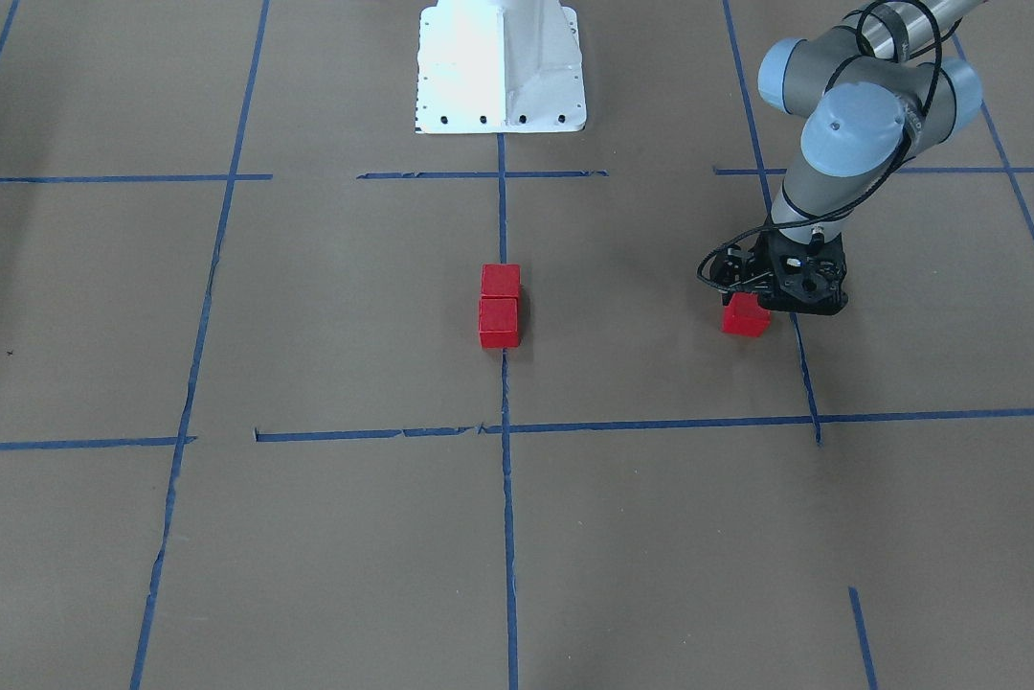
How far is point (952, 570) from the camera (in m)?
0.79
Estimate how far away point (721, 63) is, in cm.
111.6
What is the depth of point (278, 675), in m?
0.71
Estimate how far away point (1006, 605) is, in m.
0.78
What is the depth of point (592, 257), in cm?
94.5
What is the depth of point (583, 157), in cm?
101.6
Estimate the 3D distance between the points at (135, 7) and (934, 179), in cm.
133.3
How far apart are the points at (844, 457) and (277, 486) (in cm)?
70.7
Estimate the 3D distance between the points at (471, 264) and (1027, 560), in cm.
79.2
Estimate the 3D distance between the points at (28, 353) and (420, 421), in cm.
51.4
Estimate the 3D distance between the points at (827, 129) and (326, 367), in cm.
63.9
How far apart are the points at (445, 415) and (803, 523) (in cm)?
46.2
